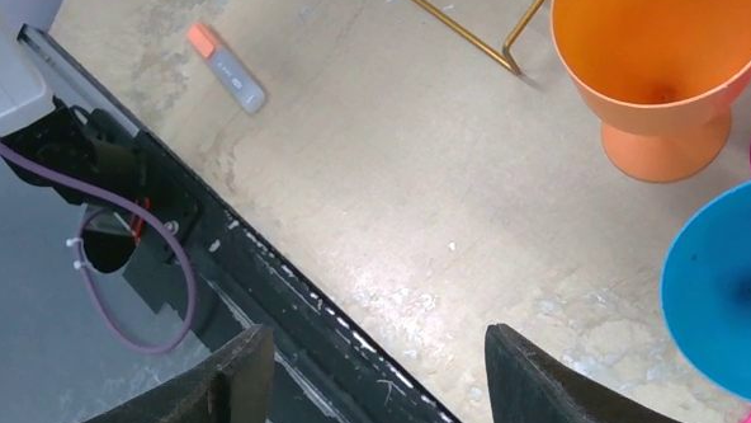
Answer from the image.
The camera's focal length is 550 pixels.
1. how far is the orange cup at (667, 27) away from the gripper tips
22.8 cm.
